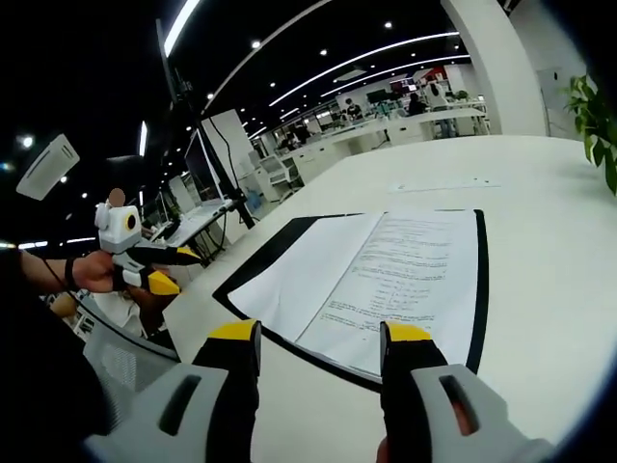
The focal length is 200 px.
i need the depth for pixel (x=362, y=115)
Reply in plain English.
Approximately 473.4 cm.
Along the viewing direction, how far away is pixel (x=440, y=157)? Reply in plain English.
It's about 57.4 cm away.
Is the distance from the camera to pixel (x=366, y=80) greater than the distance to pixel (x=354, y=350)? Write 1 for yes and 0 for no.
1
